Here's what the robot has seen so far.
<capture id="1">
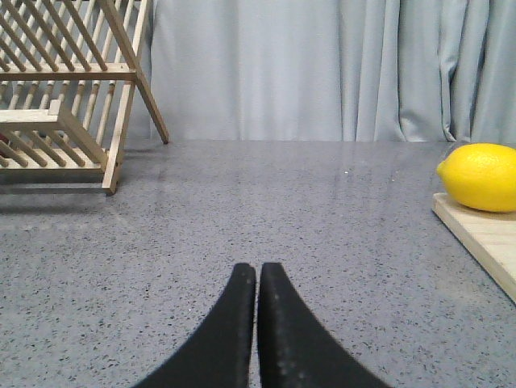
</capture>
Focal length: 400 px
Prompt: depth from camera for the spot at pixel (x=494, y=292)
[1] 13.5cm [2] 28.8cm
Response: 2

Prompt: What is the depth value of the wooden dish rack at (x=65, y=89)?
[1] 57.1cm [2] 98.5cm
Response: 1

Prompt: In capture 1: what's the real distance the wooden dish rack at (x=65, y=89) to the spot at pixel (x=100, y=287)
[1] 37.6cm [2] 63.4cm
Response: 1

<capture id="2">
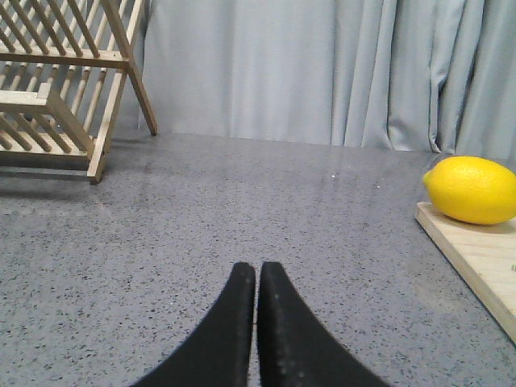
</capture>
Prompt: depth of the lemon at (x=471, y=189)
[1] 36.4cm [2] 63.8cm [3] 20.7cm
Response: 1

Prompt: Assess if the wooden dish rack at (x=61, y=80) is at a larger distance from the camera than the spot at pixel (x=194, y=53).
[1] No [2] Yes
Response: 1

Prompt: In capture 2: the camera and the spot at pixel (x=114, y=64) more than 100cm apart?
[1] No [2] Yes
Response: 1

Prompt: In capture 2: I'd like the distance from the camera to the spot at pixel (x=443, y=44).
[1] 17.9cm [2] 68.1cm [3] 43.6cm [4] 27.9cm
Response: 2

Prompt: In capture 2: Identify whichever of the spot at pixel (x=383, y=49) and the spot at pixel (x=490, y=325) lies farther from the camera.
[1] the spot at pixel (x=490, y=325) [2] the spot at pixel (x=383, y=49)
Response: 2

